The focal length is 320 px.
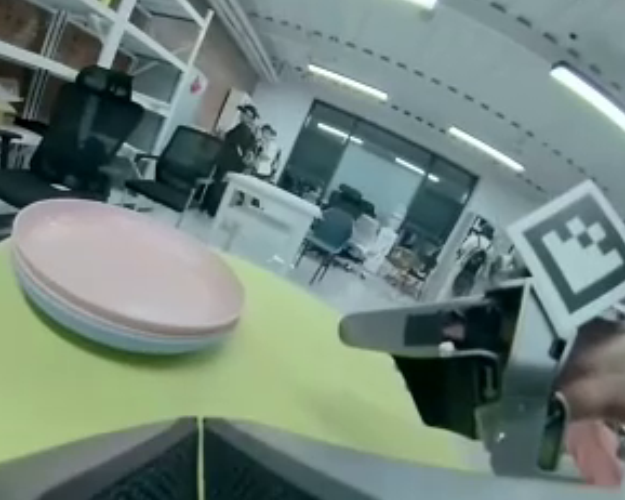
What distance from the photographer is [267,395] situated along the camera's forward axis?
278 mm

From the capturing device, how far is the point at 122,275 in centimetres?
29.3

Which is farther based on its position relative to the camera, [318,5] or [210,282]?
[318,5]

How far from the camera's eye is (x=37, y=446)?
0.11 metres

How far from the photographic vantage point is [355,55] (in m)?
4.31

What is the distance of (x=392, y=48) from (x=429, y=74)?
1.996ft

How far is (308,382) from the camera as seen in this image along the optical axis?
33.5 centimetres

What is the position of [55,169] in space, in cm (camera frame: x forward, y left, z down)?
(128.7, 127.2, -43.6)

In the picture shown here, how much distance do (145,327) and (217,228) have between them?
6.023 ft

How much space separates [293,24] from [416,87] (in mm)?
1926

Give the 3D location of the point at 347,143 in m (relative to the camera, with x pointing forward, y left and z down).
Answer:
(5.509, -0.619, -1.750)

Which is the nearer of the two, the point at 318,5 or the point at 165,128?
the point at 165,128

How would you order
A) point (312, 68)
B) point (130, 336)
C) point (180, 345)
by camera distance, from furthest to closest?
point (312, 68), point (180, 345), point (130, 336)

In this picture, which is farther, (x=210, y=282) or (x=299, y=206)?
(x=299, y=206)

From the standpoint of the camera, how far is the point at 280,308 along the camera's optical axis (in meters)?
0.48

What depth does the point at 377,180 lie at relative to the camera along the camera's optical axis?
5591 millimetres

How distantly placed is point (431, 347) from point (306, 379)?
174 millimetres

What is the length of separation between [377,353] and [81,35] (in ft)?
9.28

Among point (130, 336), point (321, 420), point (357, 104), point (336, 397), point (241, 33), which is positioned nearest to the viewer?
point (130, 336)

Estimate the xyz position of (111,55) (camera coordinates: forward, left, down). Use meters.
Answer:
(1.572, 1.142, -1.241)

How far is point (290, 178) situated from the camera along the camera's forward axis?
5650 millimetres

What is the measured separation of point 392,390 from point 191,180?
2.32 m

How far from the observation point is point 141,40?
1.79m
